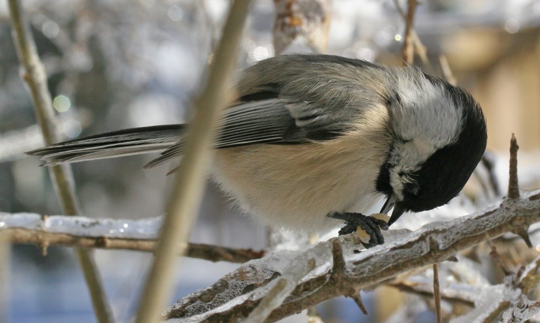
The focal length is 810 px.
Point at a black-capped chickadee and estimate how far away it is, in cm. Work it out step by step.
Pixel: (323, 142)
Endpoints: (31, 152), (485, 138)
Span in pixels = √((485 − 31)² + (152 − 138)²) = 454 px
Real span ≈ 12.3 cm
Depth = focal length × real span ÷ span in pixels = 810 × 12.3 ÷ 454 = 21.9 cm
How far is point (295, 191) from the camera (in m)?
0.219
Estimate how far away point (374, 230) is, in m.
0.212
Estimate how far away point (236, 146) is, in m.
0.224
